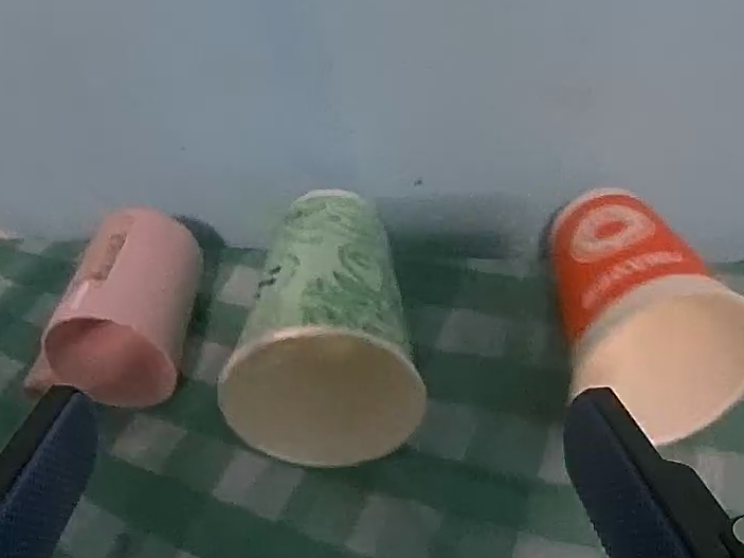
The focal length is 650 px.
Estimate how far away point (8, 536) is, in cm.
7.2
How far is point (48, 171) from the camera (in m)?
0.469
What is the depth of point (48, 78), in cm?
41.0
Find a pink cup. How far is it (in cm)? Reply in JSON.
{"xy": [132, 307], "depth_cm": 32.2}
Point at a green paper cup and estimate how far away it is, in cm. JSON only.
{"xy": [285, 394], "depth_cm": 27.0}
